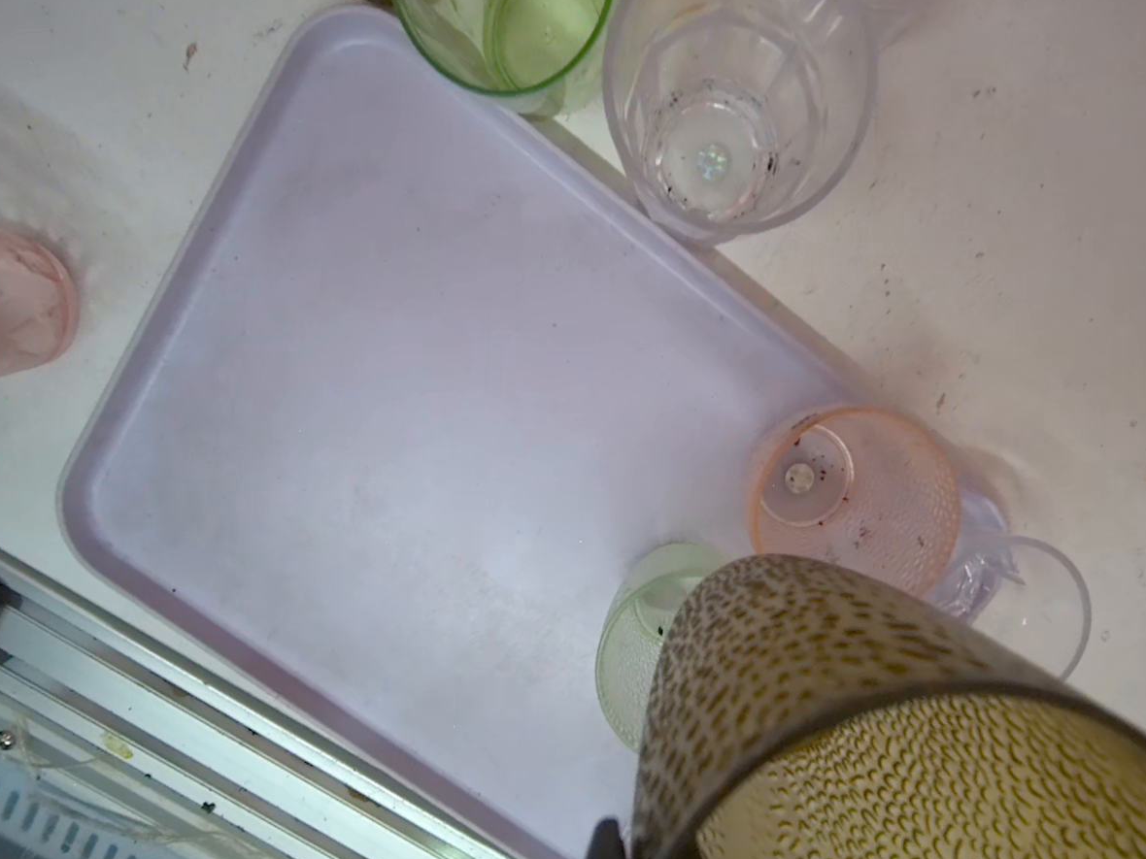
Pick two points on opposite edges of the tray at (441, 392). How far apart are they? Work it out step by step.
Physical size ≈ 27.6 cm
Opposite edges: (281, 696), (617, 198)
Apparent size = sqrt((617 - 281)^2 + (696 - 198)^2) = 601 px
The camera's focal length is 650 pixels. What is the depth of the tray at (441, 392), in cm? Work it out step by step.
Distance = focal length * physical size / apparent size = 650 * 27.6 / 601 = 29.9 cm
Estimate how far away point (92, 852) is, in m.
0.339
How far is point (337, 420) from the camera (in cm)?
30.4
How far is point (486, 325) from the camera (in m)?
0.299
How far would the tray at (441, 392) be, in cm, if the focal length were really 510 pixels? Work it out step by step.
Distance = focal length * physical size / apparent size = 510 * 27.6 / 601 = 23.4 cm
